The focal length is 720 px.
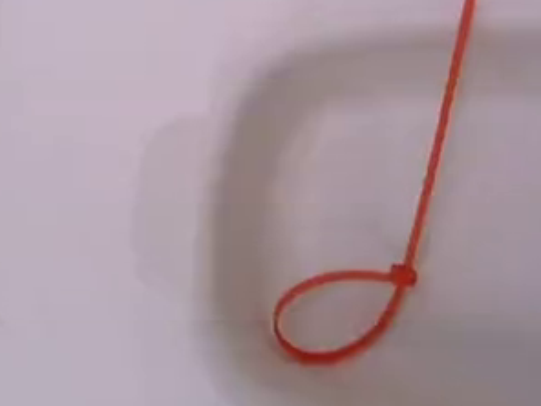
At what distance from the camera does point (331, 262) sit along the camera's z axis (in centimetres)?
27.4

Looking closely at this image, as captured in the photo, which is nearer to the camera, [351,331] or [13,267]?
[351,331]

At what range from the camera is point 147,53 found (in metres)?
0.31

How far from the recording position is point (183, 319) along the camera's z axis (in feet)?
0.93

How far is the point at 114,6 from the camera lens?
12.50 inches

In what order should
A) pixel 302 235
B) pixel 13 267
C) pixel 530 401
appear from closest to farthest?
pixel 530 401 < pixel 302 235 < pixel 13 267

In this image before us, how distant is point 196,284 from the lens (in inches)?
11.22

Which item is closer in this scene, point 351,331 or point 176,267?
point 351,331

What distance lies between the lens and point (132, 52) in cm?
31.1

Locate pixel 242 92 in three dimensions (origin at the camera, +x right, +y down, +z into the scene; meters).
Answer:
(-0.012, -0.046, 0.295)

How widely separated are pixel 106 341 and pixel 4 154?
0.10 m

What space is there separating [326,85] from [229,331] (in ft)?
0.34

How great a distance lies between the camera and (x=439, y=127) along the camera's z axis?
0.27 meters

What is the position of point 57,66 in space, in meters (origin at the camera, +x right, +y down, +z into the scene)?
(-0.097, -0.062, 0.318)

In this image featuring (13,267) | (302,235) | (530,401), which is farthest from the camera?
(13,267)

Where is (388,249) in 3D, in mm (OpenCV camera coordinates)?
(43, 17, 270)

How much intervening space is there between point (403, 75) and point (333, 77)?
0.03 m

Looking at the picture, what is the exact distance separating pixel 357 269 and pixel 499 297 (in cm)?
5.0

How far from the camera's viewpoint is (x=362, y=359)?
0.27m

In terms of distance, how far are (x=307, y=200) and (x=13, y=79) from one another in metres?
0.15

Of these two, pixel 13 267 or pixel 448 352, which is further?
pixel 13 267

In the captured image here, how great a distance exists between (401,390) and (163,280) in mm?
99

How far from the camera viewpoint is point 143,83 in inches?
12.08
